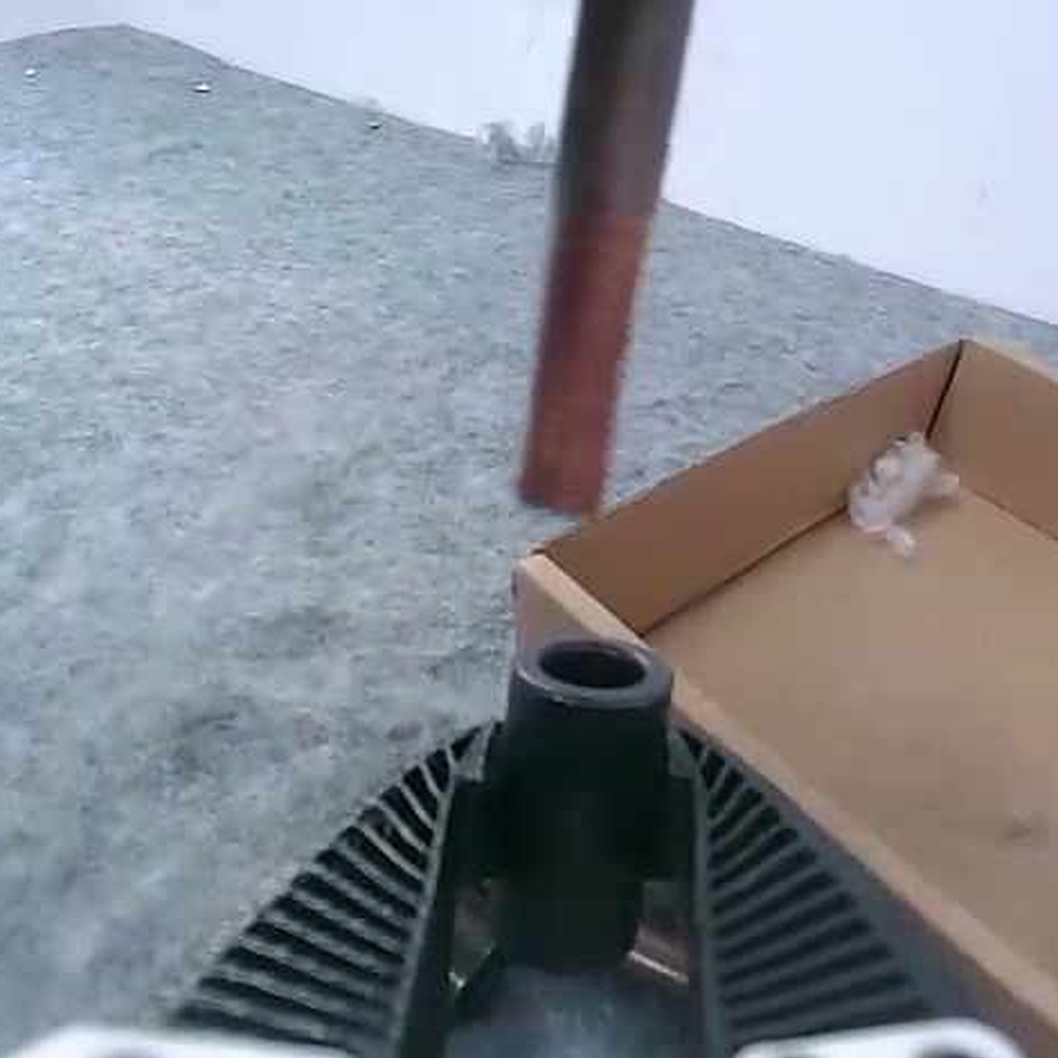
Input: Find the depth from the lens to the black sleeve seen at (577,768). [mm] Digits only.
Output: 112
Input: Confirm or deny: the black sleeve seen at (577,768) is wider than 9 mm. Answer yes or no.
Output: Yes
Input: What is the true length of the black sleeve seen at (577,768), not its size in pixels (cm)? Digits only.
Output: 3.9
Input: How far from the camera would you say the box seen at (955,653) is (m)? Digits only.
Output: 0.227
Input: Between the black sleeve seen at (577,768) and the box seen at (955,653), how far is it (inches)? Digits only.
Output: 5.5
